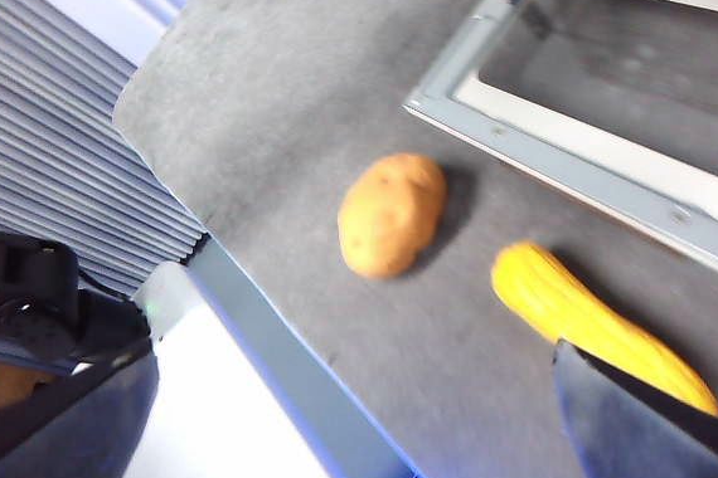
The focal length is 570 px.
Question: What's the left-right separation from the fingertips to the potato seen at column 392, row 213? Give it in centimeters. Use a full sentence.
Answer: The side-to-side move that centers the gripper on the potato seen at column 392, row 213 is 2.3 centimeters right.

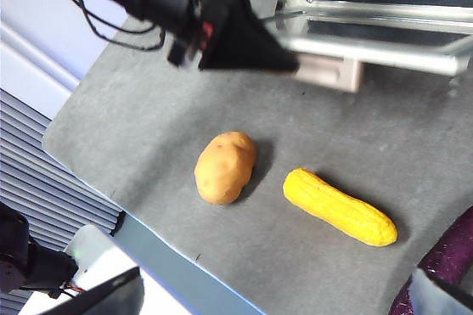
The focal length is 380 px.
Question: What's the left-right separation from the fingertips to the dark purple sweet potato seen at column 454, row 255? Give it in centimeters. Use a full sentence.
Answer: The side-to-side move that centers the gripper on the dark purple sweet potato seen at column 454, row 255 is 13.7 centimeters right.

